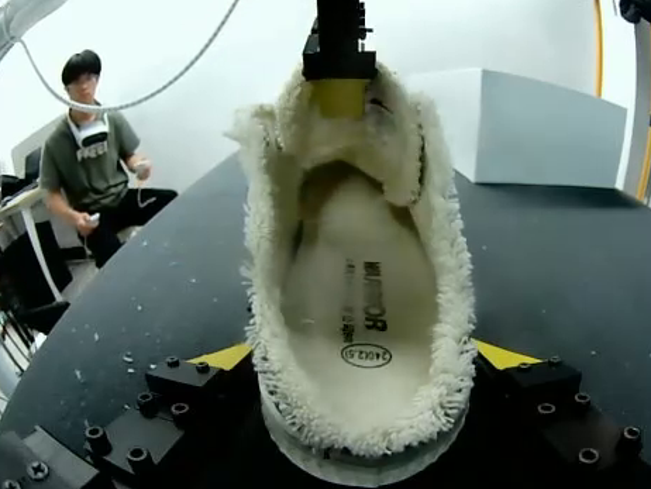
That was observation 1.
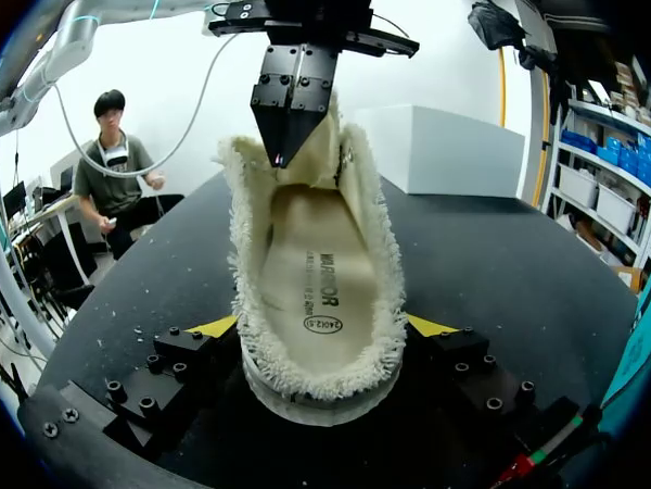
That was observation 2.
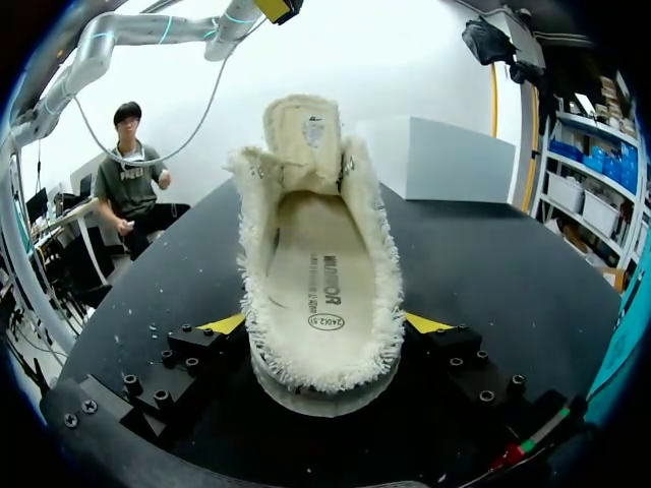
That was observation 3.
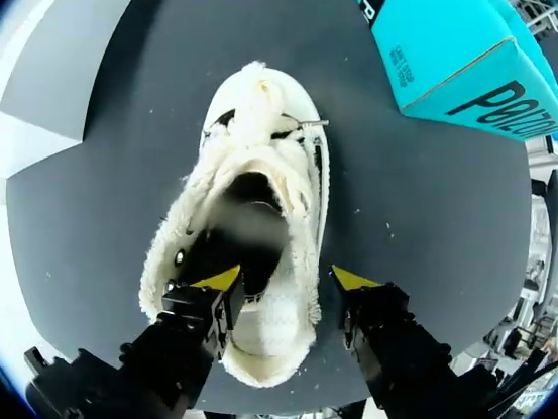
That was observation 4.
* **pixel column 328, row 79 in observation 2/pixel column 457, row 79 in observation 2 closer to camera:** Pixel column 328, row 79 in observation 2.
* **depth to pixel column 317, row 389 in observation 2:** 6 cm.
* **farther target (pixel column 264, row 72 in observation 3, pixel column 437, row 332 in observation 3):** Pixel column 264, row 72 in observation 3.
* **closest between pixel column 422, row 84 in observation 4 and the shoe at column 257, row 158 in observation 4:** The shoe at column 257, row 158 in observation 4.
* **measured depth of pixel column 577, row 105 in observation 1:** 25 cm.
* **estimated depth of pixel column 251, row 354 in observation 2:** 7 cm.
